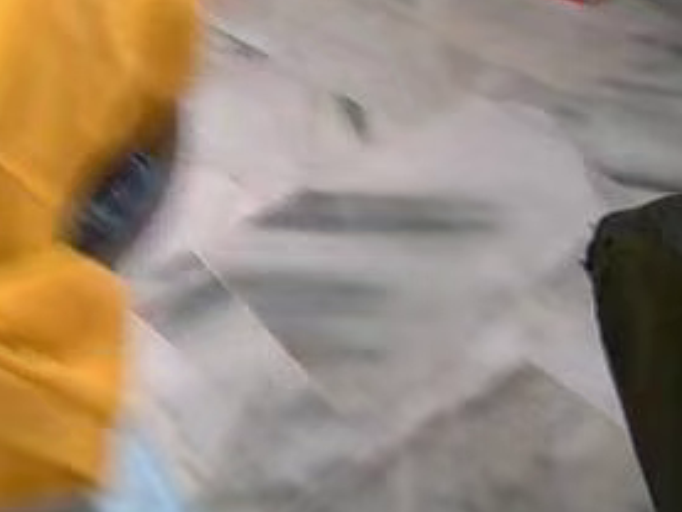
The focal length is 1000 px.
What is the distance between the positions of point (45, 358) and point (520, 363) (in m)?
1.010

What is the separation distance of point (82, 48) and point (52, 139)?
36 millimetres

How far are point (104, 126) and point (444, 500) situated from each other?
81.6 centimetres

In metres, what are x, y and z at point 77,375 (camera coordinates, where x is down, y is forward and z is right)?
(0.035, 0.290, -0.078)

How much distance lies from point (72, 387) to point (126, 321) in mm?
37

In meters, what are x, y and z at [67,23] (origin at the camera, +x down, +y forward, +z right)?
(-0.076, 0.315, -0.089)

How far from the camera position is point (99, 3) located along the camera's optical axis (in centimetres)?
33.1

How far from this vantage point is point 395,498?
3.460ft

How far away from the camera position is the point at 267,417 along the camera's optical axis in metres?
1.093

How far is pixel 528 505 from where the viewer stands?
1088mm

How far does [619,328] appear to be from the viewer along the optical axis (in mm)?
101

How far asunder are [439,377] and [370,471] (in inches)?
6.86

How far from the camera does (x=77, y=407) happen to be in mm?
288

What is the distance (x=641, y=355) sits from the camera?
9.5 centimetres

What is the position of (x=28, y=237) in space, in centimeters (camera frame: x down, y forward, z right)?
(-0.5, 29.2, -9.4)

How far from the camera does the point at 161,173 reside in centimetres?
36.9

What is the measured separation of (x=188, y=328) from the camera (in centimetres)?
116.0
